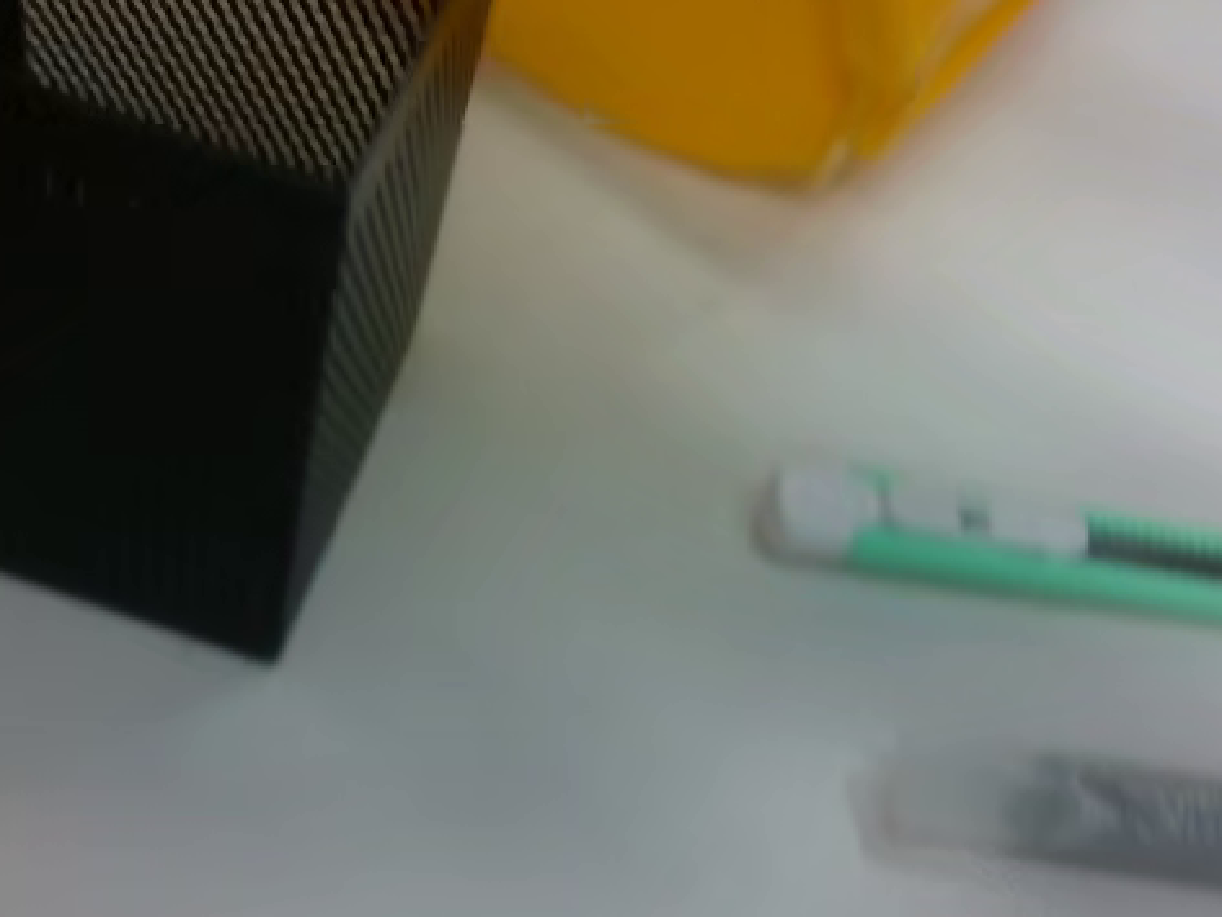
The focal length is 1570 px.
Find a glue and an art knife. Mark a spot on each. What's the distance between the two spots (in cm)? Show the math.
Glue: pixel (1065, 809), depth ≈ 23.4 cm
Art knife: pixel (1001, 546), depth ≈ 25.4 cm
Offset in the image plane ≈ 3.7 cm
Depth offset = 25.4 - 23.4 = 2.0 cm
Total distance = √(offset in the image plane² + depth offset²) = √(3.7² + 2.0²) = 4.2 cm
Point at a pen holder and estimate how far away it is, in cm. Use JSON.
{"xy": [112, 233], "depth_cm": 16.6}
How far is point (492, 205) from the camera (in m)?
0.294
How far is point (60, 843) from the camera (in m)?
0.220
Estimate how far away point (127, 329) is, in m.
0.178
